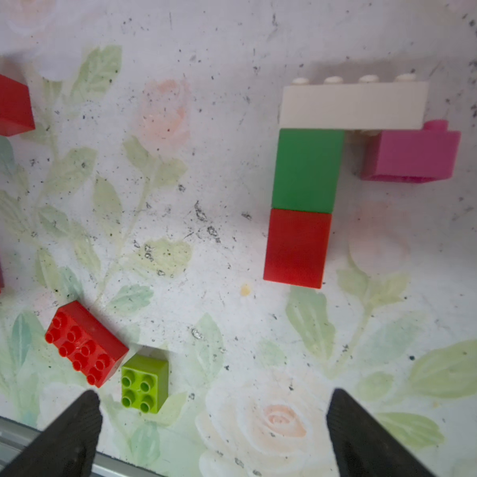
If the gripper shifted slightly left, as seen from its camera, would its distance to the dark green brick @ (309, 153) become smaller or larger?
larger

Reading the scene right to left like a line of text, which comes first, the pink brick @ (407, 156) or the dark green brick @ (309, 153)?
the pink brick

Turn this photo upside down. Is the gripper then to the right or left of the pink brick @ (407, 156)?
right

